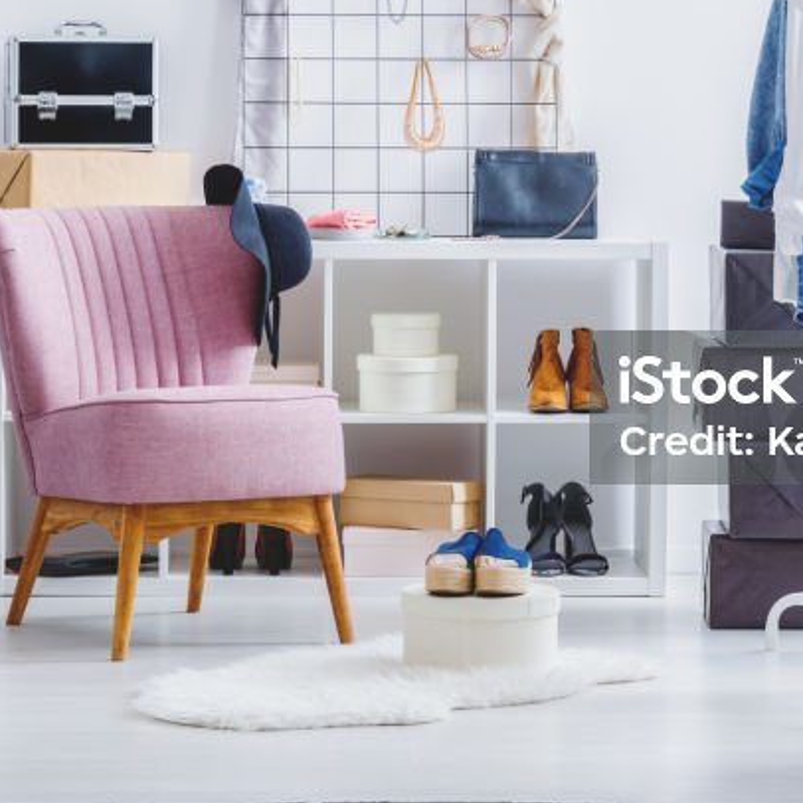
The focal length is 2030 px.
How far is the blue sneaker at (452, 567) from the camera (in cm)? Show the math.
Edge pixels: (462, 532), (462, 596)
Actual size across the view ~ 12.1 cm
Apparent size = 596 - 532 = 64 px
Depth = focal length * actual size / apparent size = 2030 * 12.1 / 64 = 383.8 cm
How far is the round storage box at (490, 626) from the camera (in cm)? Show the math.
Edge pixels: (401, 628), (559, 625)
Actual size across the view ~ 29.7 cm
Apparent size = sqrt((559 - 401)**2 + (628 - 625)**2) = 158 px
Depth = focal length * actual size / apparent size = 2030 * 29.7 / 158 = 381.6 cm
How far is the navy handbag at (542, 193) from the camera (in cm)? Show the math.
Edge pixels: (472, 193), (597, 193)
Actual size across the view ~ 30.5 cm
Apparent size = 597 - 472 = 125 px
Depth = focal length * actual size / apparent size = 2030 * 30.5 / 125 = 495.3 cm
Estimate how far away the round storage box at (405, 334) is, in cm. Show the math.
Edge pixels: (370, 334), (441, 334)
Actual size across the view ~ 16.9 cm
Apparent size = 441 - 370 = 71 px
Depth = focal length * actual size / apparent size = 2030 * 16.9 / 71 = 483.2 cm
